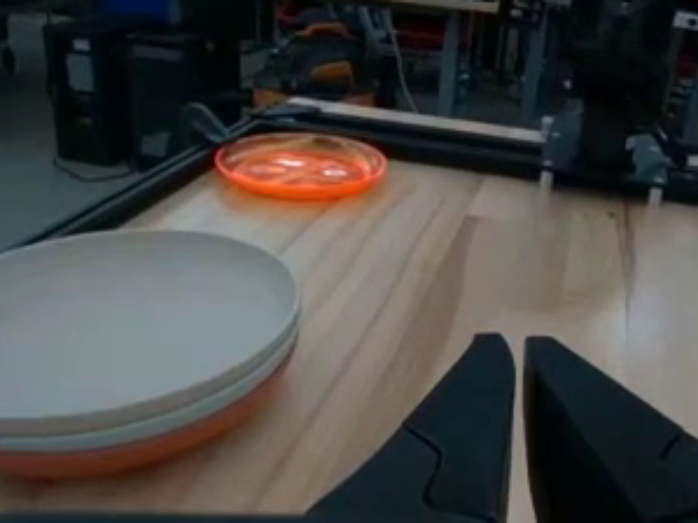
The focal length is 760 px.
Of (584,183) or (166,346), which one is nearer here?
(166,346)

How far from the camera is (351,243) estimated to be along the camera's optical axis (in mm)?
595

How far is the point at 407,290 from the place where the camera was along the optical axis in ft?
1.73

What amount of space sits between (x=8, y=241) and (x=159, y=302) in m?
2.37

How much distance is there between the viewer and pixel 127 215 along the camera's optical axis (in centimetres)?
61.5

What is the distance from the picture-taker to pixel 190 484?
0.35 m

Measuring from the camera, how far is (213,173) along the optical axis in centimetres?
72.2

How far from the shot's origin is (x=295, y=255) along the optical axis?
0.57 meters

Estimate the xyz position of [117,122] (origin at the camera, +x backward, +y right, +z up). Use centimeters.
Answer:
(-319.1, -91.4, 56.2)

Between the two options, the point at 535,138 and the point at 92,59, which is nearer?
the point at 535,138

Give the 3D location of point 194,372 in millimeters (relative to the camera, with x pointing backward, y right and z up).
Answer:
(-397, -76, -56)

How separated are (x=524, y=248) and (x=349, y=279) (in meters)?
0.15

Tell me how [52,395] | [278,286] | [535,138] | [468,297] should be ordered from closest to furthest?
[52,395] → [278,286] → [468,297] → [535,138]

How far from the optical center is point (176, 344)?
1.372 feet

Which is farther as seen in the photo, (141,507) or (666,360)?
(666,360)

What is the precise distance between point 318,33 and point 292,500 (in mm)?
2800

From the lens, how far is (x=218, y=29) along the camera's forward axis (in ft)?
10.61

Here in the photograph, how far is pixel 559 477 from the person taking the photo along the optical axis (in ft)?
0.27

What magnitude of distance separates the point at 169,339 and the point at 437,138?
467mm

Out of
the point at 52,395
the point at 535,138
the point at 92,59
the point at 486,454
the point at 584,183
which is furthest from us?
the point at 92,59

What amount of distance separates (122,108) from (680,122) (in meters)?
2.19

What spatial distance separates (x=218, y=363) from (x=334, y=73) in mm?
2506

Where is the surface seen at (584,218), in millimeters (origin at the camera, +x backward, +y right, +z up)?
(-658, 212, 39)
